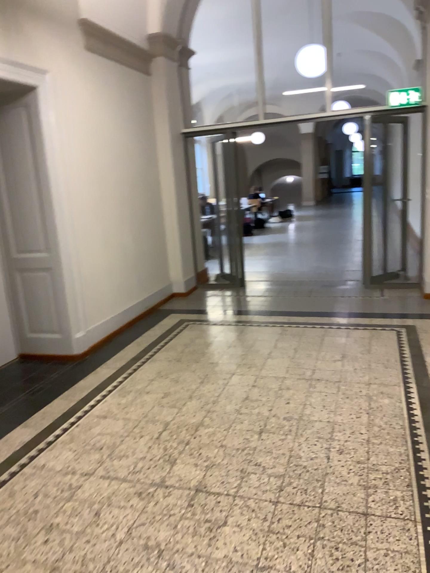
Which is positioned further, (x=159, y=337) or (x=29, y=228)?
(x=159, y=337)

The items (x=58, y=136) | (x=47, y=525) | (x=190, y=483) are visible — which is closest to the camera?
(x=47, y=525)

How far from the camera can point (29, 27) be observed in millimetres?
3754

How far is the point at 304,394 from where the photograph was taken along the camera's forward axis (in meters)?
3.34

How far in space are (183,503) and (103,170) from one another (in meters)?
3.47

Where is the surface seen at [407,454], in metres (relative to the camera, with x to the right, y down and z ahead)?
(1.03, 0.92, 2.54)

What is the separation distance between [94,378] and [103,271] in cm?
130

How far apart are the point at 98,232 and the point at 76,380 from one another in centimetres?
154

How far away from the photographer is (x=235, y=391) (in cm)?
344

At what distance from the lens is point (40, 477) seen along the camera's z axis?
2572 millimetres

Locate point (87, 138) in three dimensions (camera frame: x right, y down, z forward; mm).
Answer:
(-1198, -1338, 4523)

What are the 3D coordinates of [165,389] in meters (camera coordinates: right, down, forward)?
(-0.36, 0.81, 3.56)

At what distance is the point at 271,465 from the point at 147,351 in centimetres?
211

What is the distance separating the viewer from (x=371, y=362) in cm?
379

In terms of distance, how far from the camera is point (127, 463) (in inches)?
104

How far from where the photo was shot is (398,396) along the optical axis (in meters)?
3.20

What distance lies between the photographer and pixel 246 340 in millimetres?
4500

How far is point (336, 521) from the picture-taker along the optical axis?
6.86 feet

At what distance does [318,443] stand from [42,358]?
2811mm

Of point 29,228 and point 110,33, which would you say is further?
point 110,33

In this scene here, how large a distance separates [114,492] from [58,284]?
7.54 feet

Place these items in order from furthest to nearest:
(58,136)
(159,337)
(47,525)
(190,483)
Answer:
(159,337) → (58,136) → (190,483) → (47,525)

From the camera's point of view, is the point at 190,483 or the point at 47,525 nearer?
the point at 47,525
